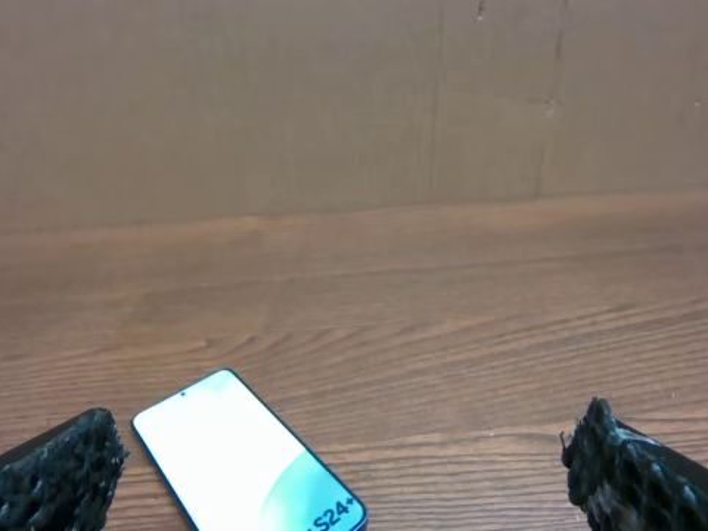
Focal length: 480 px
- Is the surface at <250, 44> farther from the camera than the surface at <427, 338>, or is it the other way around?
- the surface at <250, 44>
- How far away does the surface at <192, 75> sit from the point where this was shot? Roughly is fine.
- 54 centimeters
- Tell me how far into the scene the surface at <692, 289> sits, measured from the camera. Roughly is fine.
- 44 centimeters
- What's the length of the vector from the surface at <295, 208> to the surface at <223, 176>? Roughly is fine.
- 10 centimeters
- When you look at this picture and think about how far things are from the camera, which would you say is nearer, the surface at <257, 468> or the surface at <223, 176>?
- the surface at <257, 468>
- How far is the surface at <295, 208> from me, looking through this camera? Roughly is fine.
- 62 centimeters
